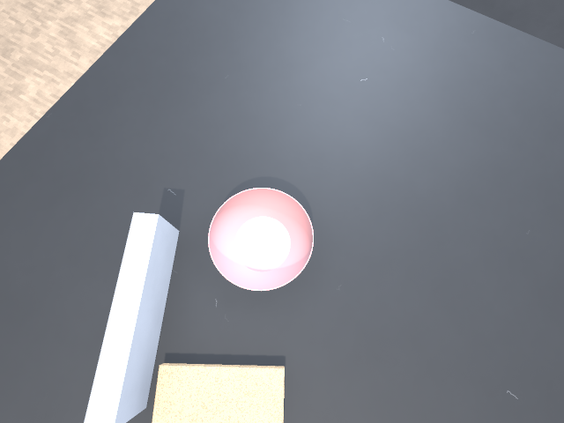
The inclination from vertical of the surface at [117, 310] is 90°.
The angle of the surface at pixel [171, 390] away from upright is 90°.
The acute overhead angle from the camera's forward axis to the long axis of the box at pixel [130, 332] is 2°.
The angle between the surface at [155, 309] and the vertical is 0°.
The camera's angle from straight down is 18°.
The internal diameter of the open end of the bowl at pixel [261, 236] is 9.8 centimetres.
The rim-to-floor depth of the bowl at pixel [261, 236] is 3.0 centimetres.
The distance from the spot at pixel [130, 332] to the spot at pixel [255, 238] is 13.9 centimetres.
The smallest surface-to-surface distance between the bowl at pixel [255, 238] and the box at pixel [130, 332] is 3.9 centimetres.
